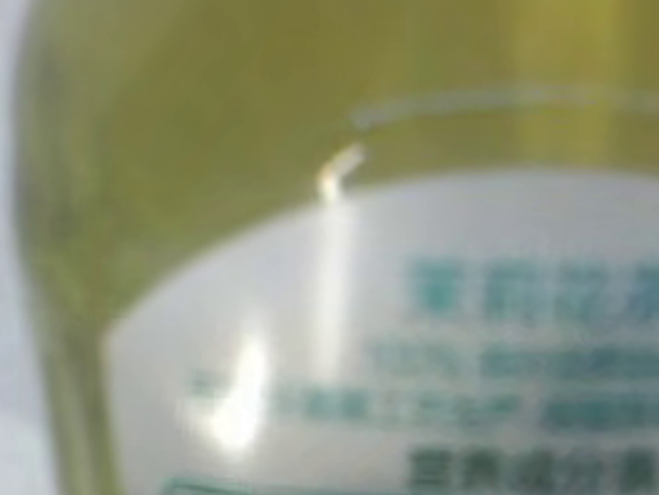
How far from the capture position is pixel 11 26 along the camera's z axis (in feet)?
0.377

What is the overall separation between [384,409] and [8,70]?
0.072 meters

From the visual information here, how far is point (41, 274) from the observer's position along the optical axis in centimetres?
12.4

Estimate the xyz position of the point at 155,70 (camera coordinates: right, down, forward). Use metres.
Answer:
(-0.016, -0.016, 0.112)

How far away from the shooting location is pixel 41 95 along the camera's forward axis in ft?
0.382

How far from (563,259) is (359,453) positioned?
14 millimetres

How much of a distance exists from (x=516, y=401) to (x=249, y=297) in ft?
0.043

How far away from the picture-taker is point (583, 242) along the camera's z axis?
0.053 m

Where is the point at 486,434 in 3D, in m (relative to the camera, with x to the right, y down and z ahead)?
(0.007, 0.009, 0.057)

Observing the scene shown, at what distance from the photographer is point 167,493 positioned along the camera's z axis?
0.063 m

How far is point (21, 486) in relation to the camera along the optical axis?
0.137 m

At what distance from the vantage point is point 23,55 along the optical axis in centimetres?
11.6

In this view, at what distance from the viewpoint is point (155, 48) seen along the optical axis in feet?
0.368

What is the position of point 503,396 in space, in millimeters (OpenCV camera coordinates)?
(8, 7, 56)

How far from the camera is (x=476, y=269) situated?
2.12 inches
